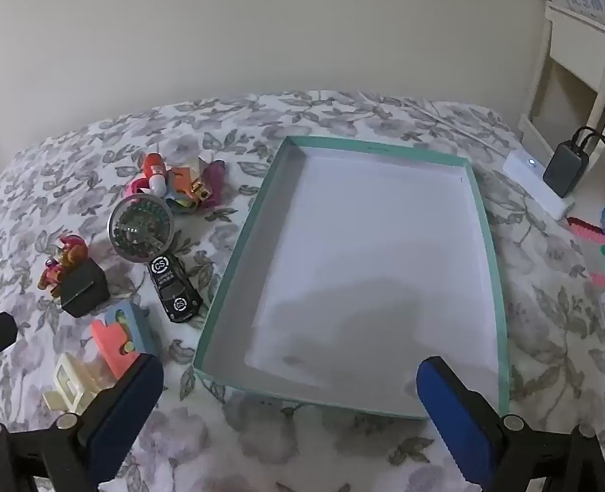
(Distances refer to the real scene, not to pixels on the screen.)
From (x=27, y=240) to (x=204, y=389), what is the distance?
0.382 m

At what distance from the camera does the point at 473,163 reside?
1.184 ft

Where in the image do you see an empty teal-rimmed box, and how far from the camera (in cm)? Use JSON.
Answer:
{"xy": [233, 275], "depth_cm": 25.1}

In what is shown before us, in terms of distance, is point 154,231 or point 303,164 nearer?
point 154,231

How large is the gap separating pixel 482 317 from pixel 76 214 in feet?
1.644

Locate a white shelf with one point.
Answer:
[581, 65]

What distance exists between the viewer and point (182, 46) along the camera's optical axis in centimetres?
46.2

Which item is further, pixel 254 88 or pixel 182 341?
pixel 254 88

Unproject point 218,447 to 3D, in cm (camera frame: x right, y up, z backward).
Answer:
(-5.8, -14.1, -17.6)

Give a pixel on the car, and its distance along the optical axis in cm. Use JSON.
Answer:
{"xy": [174, 288], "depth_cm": 24.0}

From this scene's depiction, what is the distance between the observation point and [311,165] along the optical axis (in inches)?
14.10

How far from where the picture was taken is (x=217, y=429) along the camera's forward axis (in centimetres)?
18.5

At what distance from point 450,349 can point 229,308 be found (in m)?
0.182

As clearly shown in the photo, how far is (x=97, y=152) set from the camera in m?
0.455

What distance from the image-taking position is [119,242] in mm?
252

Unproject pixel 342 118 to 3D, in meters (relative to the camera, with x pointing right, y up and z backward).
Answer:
(0.062, 0.192, -0.433)

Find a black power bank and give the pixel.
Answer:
[567, 168]

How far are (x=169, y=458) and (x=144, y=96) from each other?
652 mm

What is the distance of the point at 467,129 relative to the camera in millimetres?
421

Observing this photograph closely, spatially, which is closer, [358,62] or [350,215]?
[350,215]

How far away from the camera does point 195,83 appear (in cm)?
51.9
